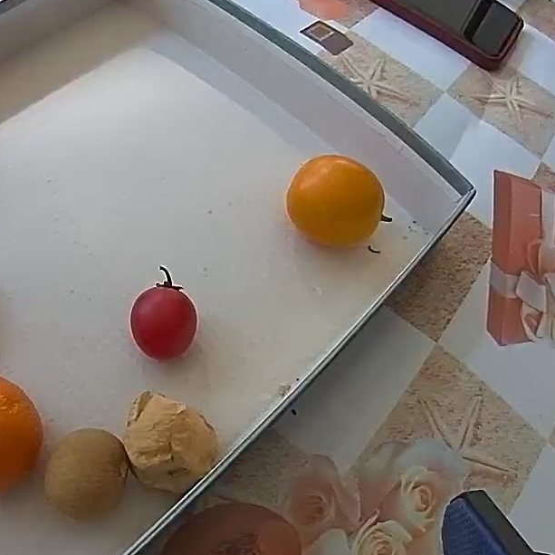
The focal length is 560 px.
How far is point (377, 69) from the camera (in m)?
0.256
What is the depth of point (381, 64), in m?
0.257
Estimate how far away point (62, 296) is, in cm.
19.5
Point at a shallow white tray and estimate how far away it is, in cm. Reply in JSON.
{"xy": [115, 124], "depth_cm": 22.4}
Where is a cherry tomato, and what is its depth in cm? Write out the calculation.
Position in the image: (160, 320)
Edges: (141, 349), (185, 294)
Size in pixels = sqrt((185 - 141)^2 + (349 - 294)^2) = 70 px
Physical size: about 2.3 cm
Depth = focal length * physical size / size in pixels = 560 * 2.3 / 70 = 18.4 cm
